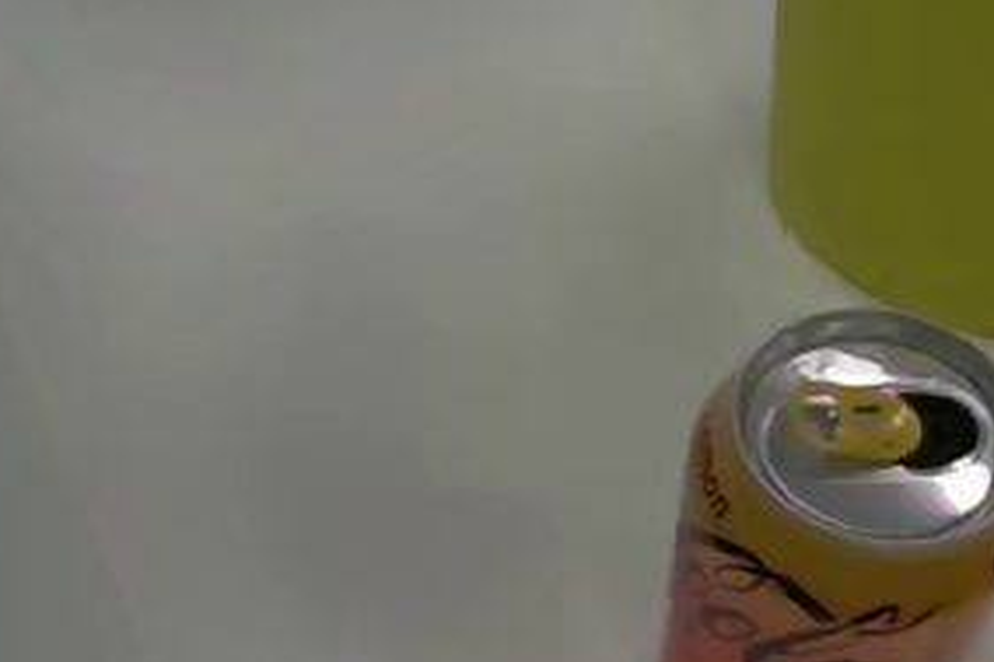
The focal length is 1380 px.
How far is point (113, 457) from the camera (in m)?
0.40
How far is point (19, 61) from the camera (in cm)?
50.8
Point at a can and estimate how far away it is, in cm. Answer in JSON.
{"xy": [841, 576], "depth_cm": 24.2}
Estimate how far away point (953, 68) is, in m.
0.35
